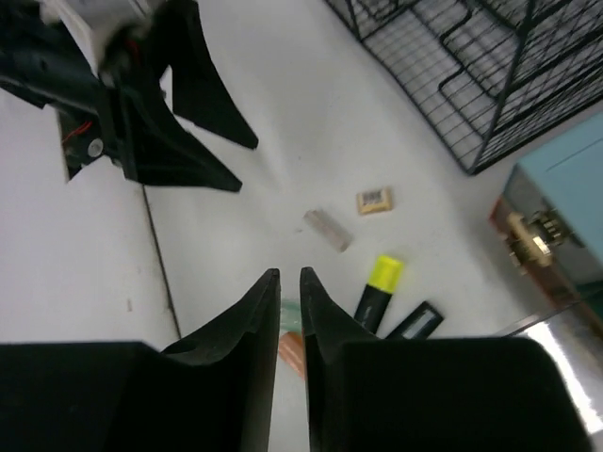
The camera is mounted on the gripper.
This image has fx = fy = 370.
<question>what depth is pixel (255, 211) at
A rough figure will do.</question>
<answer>443mm</answer>
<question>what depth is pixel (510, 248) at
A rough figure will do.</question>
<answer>317mm</answer>
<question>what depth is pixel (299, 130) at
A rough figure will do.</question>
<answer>446mm</answer>
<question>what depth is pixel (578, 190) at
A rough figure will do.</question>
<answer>203mm</answer>
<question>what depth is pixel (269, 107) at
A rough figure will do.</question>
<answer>469mm</answer>
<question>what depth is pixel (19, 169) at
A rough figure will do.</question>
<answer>623mm</answer>
